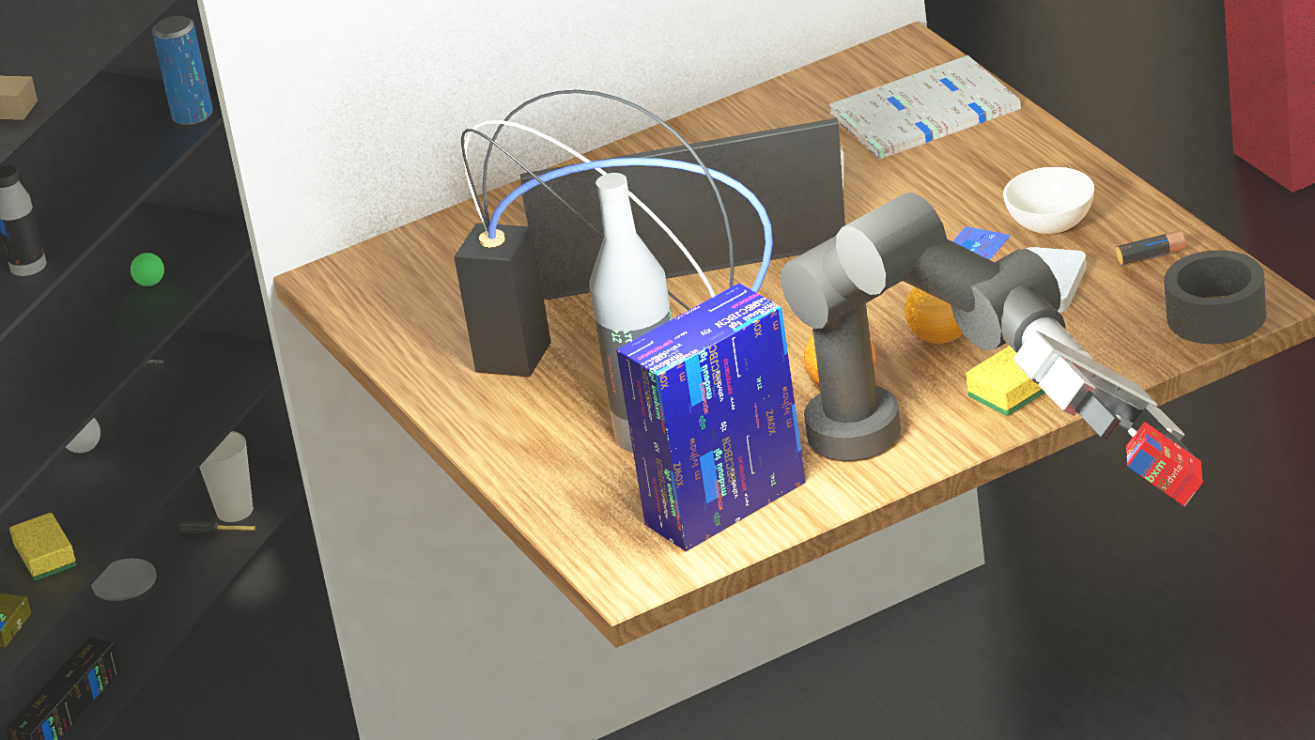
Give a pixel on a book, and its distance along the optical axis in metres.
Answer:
(924,107), 4.606 metres

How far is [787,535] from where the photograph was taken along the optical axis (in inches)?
157.20

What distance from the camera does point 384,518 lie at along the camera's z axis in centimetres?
473.8

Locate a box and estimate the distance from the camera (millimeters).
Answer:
(712, 416), 3943 millimeters

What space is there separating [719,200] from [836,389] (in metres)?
0.224

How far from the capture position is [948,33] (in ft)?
20.925

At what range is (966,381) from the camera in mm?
4137

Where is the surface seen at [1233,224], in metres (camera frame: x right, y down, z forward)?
(0.817, -0.206, 5.822)

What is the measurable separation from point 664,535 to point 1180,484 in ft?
1.938

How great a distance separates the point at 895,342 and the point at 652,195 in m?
0.297

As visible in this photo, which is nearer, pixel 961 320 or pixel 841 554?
pixel 961 320

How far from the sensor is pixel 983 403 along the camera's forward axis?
4.130 meters

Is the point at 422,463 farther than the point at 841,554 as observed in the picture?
No

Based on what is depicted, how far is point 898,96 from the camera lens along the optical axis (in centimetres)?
463.4

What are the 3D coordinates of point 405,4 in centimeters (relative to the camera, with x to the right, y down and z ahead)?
(-27.3, -39.6, 443.8)

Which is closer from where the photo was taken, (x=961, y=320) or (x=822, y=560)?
(x=961, y=320)

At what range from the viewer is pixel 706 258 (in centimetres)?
438.7

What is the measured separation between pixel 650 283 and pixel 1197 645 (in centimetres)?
128.5

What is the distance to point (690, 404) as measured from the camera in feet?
12.854
